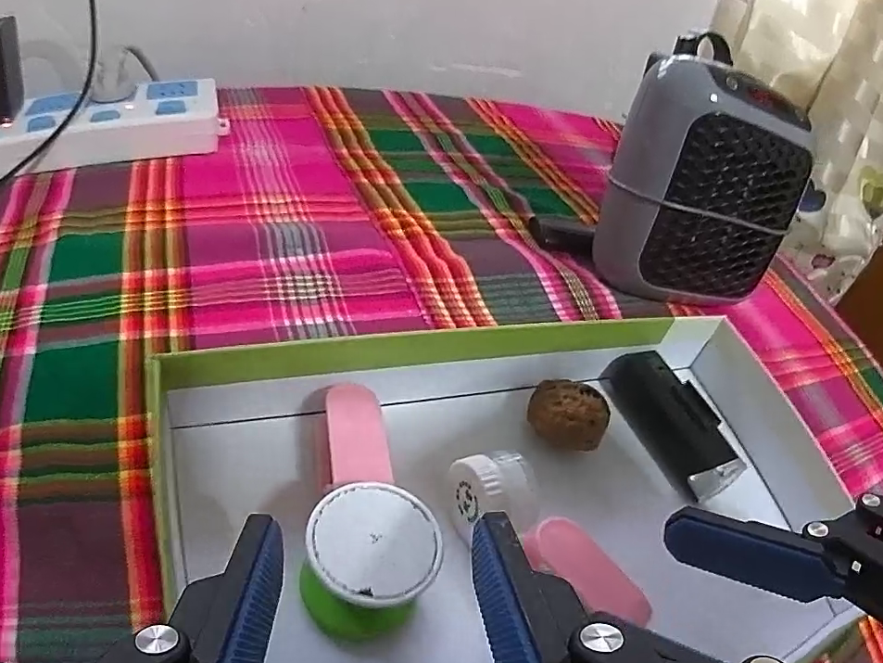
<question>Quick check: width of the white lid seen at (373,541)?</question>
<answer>Roughly 33 mm</answer>
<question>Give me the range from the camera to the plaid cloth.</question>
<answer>Roughly 292 mm</answer>
